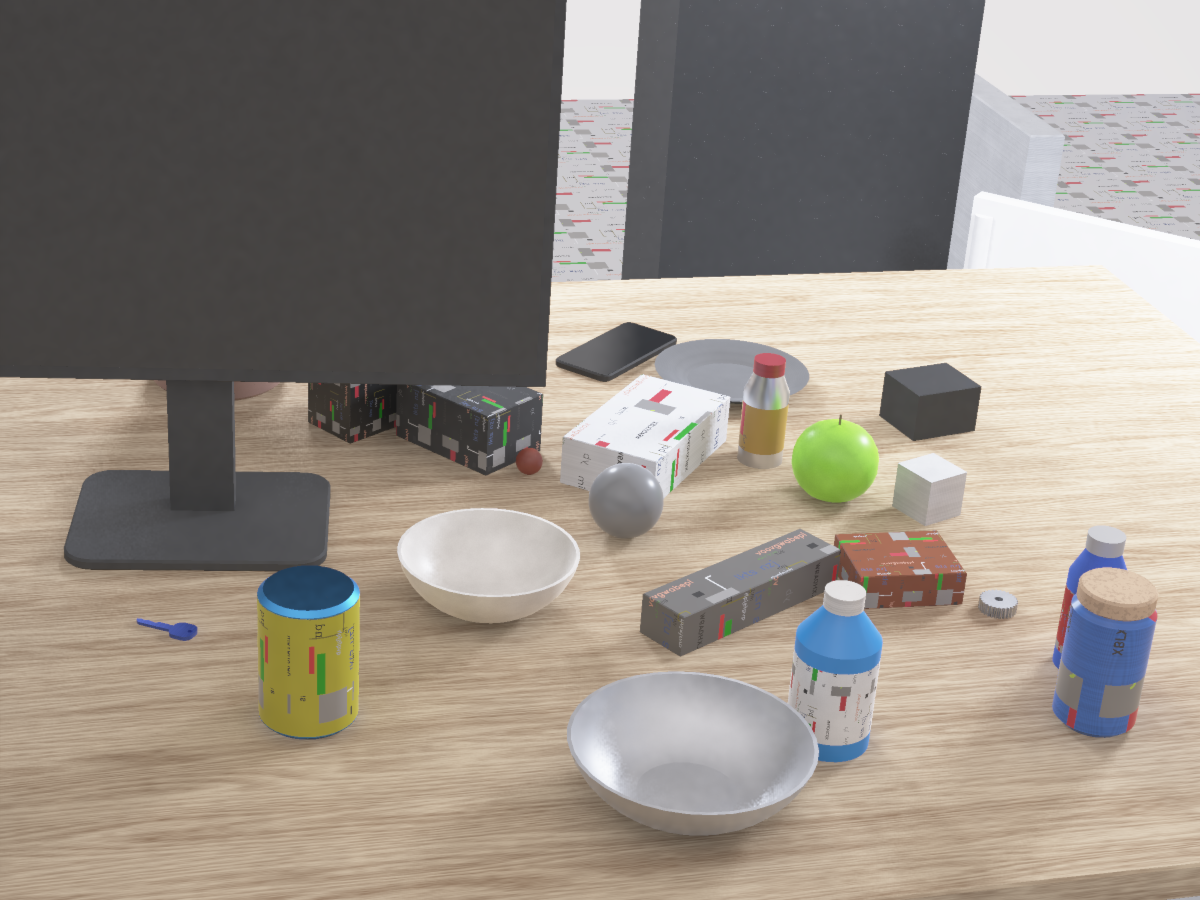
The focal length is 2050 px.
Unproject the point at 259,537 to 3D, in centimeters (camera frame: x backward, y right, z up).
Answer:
(-175.7, -29.2, -7.5)

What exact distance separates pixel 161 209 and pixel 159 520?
282mm

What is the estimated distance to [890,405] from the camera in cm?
206.3

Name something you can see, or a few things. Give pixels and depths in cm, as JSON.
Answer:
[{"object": "gear", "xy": [997, 604], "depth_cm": 173.0}, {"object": "box", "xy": [930, 401], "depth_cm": 202.3}]

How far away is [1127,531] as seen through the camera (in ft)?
6.20

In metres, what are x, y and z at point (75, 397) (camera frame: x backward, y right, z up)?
(-2.009, -0.515, 0.052)

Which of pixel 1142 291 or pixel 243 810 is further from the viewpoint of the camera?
pixel 1142 291

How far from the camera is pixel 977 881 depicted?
140.4 cm

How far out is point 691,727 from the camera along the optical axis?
152.3cm

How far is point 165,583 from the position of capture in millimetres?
1698

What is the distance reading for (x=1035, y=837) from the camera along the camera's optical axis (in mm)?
1454

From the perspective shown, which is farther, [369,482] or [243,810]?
[369,482]

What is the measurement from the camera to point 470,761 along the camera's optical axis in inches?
58.86

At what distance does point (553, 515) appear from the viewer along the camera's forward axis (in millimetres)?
1848

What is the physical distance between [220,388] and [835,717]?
1.985 feet

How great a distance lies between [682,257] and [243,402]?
4.117 feet

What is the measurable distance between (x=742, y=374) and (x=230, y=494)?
0.61m

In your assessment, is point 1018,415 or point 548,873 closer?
point 548,873
